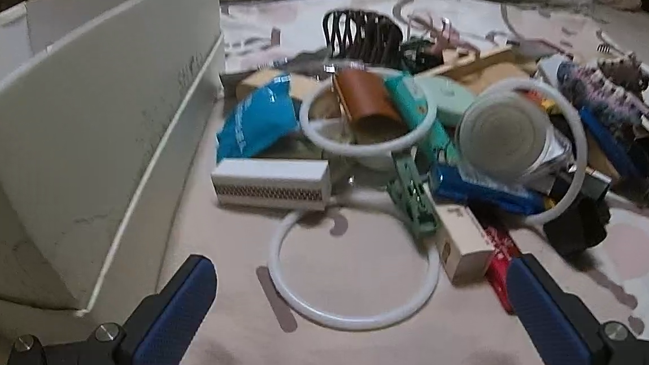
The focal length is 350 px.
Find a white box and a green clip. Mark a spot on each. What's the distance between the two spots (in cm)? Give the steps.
White box: at (83, 134), depth ≈ 8.5 cm
Green clip: at (406, 190), depth ≈ 17.0 cm
Offset across the image ≈ 11.4 cm
Depth offset = 17.0 - 8.5 = 8.5 cm
Distance = sqrt(offset across the image^2 + depth offset^2) = sqrt(11.4^2 + 8.5^2) = 14.2 cm
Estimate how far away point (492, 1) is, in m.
0.698
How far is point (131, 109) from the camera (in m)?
0.123
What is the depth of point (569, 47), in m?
0.455
